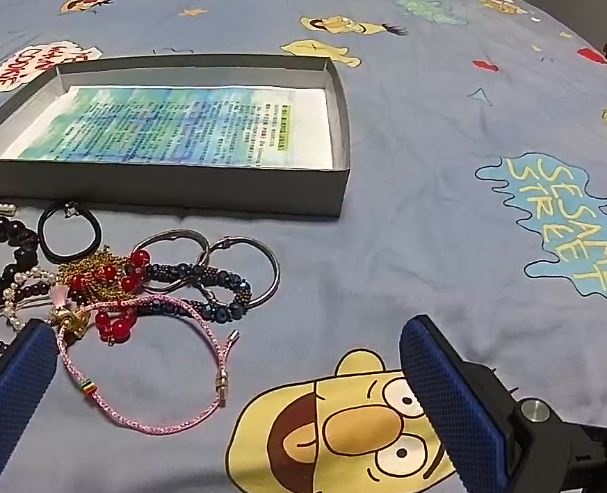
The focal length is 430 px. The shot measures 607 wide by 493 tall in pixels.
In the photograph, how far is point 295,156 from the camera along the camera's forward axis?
316 millimetres

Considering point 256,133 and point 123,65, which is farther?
point 123,65

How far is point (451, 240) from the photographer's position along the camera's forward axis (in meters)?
0.27

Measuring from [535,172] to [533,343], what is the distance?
176mm

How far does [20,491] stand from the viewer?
13.5cm

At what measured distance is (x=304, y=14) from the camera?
0.60 m

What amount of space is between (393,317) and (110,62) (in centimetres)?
36.2

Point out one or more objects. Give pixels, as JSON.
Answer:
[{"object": "pink cord bracelet", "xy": [154, 377]}]

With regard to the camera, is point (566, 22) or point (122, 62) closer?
point (122, 62)

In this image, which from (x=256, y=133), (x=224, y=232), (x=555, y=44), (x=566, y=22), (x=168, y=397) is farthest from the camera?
(x=566, y=22)

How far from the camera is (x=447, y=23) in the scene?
0.64 metres

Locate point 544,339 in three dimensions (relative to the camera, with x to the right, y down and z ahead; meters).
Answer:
(0.145, 0.057, 0.221)

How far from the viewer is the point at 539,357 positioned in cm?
21.4

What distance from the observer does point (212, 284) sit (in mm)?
224

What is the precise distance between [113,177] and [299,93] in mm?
213

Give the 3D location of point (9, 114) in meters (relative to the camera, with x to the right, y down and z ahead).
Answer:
(-0.266, -0.118, 0.310)

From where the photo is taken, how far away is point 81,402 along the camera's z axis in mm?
172

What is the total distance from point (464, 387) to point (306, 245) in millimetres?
173
